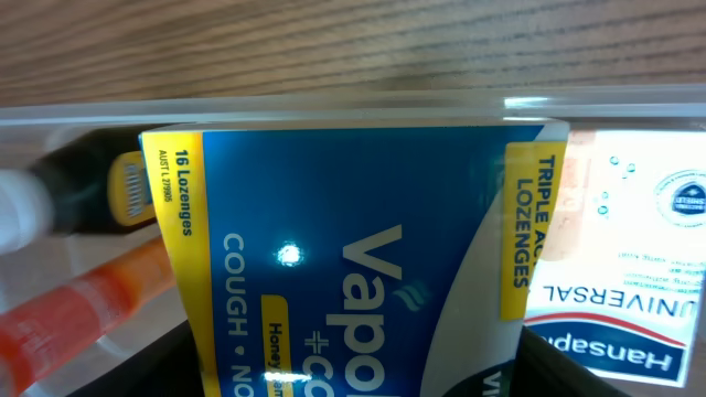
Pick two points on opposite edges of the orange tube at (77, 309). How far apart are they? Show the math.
True size ≈ 2.6 cm
Edges: (62, 286), (97, 338)
Apparent size = √((97 - 62)² + (338 - 286)²) = 63 px
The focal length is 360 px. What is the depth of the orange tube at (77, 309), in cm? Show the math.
Depth = focal length · true size / apparent size = 360 · 2.6 / 63 = 14.9 cm
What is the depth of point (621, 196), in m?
0.14
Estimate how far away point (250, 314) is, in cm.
6.9
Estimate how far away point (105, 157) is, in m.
0.16
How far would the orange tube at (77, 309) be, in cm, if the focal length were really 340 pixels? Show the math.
Depth = focal length · true size / apparent size = 340 · 2.6 / 63 = 14.0 cm
